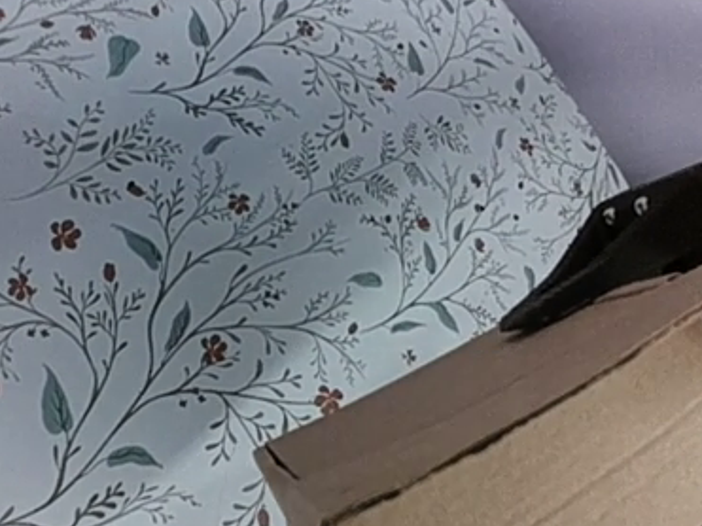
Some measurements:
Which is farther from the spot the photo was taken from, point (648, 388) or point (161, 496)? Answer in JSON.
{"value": "point (161, 496)"}
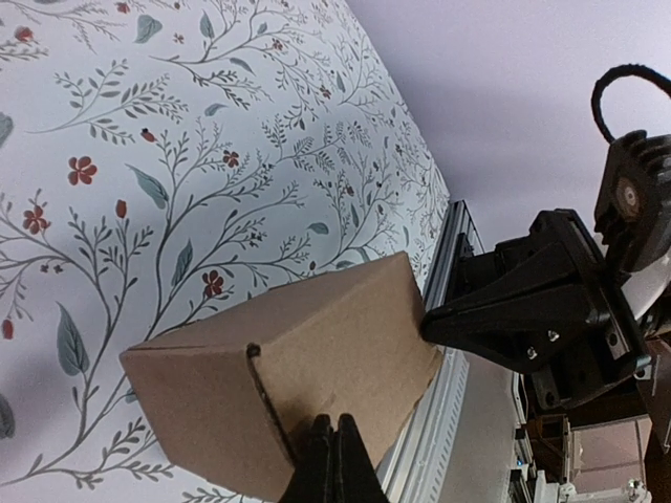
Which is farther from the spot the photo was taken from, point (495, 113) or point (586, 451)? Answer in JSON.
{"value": "point (586, 451)"}
